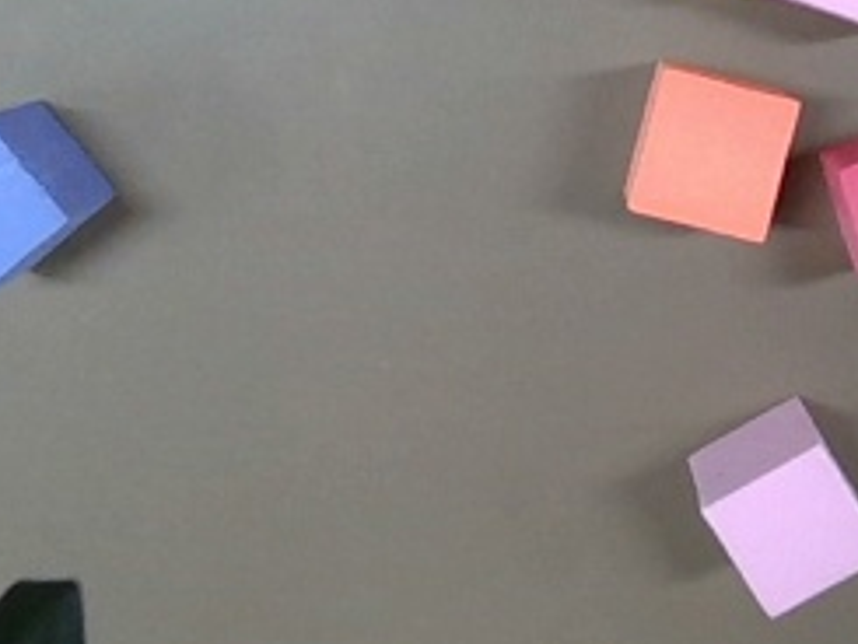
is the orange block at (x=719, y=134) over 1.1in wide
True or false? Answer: true
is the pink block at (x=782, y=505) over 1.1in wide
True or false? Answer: true
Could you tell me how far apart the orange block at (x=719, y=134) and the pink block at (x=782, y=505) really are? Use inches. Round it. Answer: Approximately 6in.
